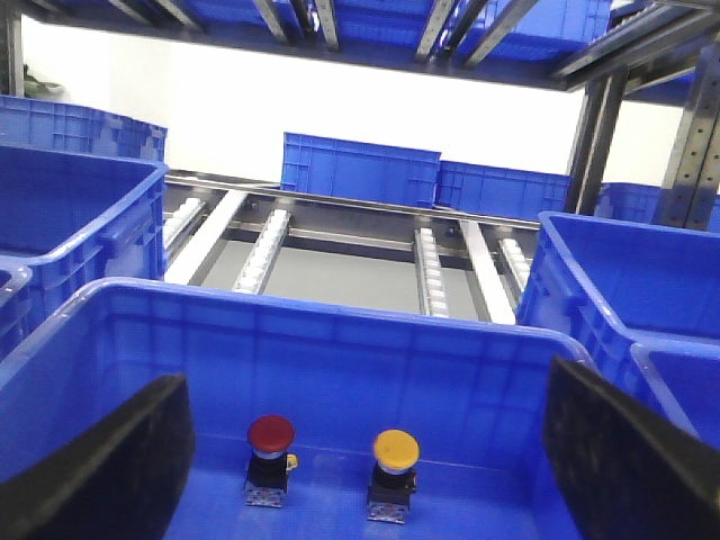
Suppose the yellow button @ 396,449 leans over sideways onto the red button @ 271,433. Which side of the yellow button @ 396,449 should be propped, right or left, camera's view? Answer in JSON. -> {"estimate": "left"}
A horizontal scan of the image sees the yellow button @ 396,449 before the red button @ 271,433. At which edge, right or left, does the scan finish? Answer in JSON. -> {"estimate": "left"}
